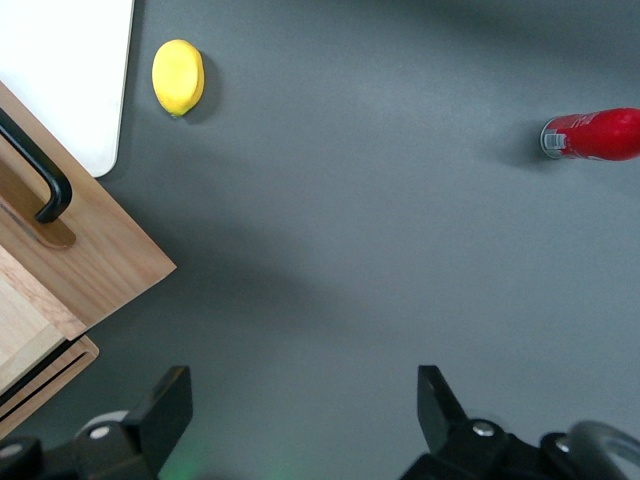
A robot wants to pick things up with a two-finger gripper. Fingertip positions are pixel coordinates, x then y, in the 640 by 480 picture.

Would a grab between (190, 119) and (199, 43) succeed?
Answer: Yes

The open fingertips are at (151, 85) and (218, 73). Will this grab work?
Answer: Yes

